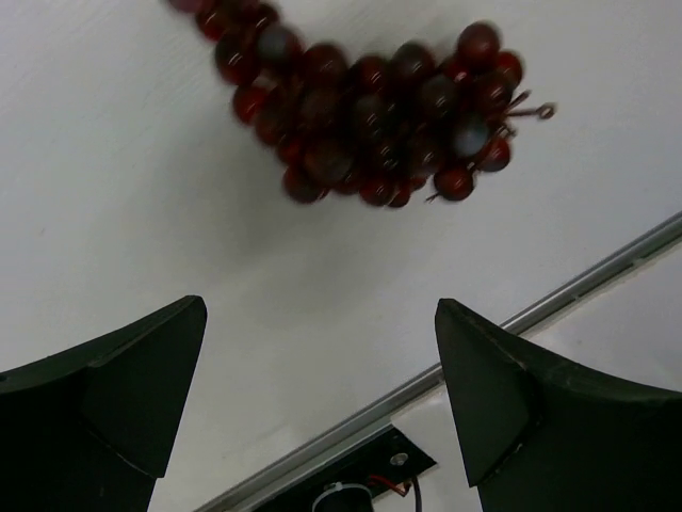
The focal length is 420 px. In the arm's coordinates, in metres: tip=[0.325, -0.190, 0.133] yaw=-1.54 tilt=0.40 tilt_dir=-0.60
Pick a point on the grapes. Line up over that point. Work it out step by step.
Grapes: at (372, 117)
Where the gripper would land: (275, 180)
Offset right in the picture ≈ 0.039 m
Offset up in the picture ≈ 0.050 m
Picture right, in the arm's axes = (cos(yaw), sin(yaw)) = (cos(-1.54), sin(-1.54)) = (0.031, -1.000)
Picture up, in the arm's axes = (-sin(yaw), cos(yaw)) = (1.000, 0.031)
Move = offset right * picture right + offset up * picture up = 0.039 * (0.031, -1.000) + 0.050 * (1.000, 0.031) = (0.051, -0.037) m
Target = tip + move = (0.325, -0.190) + (0.051, -0.037) = (0.376, -0.227) m
Length of the move = sqrt(0.051^2 + (-0.037)^2) = 0.063 m
Lined up to begin with (within 0.02 m)? 0.063 >= 0.02, so no
